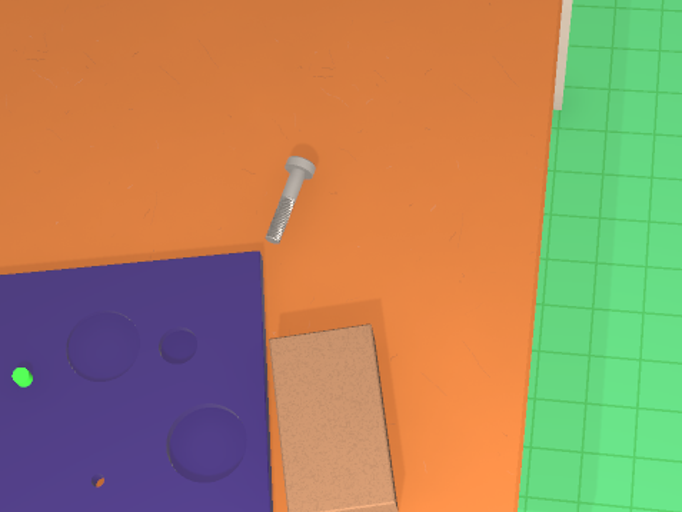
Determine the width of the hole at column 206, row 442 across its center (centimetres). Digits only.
4
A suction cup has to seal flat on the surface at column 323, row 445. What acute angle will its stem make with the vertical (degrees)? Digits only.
0
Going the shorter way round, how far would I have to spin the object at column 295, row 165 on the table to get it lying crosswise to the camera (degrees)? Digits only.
71
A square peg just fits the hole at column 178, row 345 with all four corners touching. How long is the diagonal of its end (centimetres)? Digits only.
2
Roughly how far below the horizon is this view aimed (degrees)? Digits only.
67
